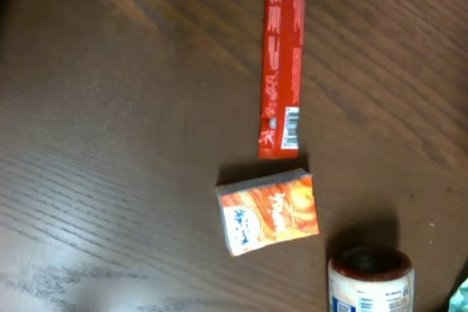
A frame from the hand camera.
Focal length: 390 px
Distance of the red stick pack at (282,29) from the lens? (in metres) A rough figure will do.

In camera coordinates, the red stick pack at (282,29) has a depth of 0.28 m.

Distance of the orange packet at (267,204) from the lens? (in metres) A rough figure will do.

In camera coordinates, the orange packet at (267,204) has a depth of 0.29 m.

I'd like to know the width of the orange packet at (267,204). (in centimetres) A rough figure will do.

The estimated width of the orange packet at (267,204) is 7 cm.

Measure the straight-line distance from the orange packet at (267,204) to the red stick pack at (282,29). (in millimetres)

The 3D distance between the orange packet at (267,204) and the red stick pack at (282,29) comes to 129 mm.

